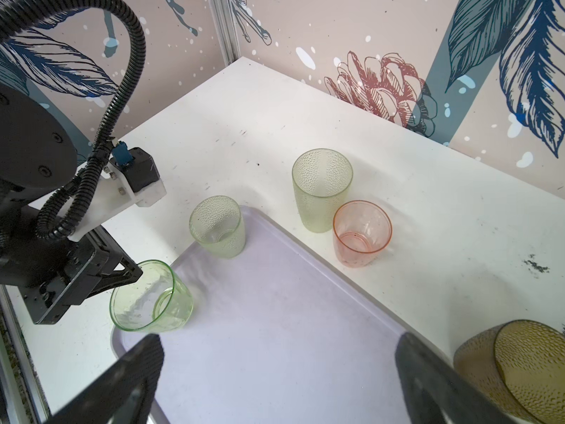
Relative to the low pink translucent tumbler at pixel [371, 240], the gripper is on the left.
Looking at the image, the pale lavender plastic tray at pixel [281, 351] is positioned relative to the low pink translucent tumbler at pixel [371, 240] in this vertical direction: down.
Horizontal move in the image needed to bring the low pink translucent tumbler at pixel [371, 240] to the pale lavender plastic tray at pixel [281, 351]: left.
